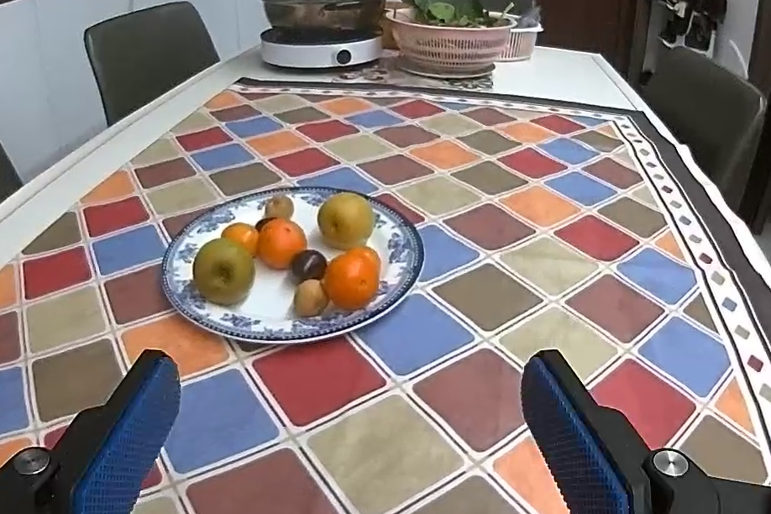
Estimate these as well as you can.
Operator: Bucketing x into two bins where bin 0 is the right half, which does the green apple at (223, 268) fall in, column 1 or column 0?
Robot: column 1
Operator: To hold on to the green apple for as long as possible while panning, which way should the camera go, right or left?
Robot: left
